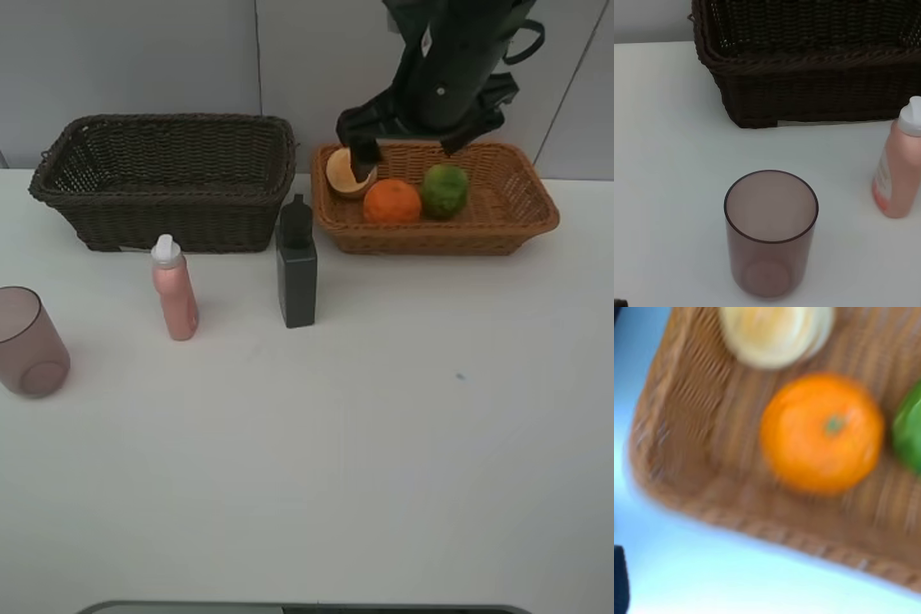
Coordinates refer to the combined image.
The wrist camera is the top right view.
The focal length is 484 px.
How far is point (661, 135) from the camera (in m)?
0.540
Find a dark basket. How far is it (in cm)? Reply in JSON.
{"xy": [836, 80], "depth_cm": 49.5}
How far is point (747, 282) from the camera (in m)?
0.391
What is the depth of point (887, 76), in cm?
49.8
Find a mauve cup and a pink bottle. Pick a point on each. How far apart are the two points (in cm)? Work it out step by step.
Mauve cup: pixel (770, 231), depth ≈ 41.3 cm
Pink bottle: pixel (902, 159), depth ≈ 42.2 cm
Difference in the image plane ≈ 13.0 cm
Depth difference = 42.2 − 41.3 = 0.9 cm
Straight-line distance = √(difference in the image plane² + depth difference²) = √(13.0² + 0.9²) = 13.0 cm
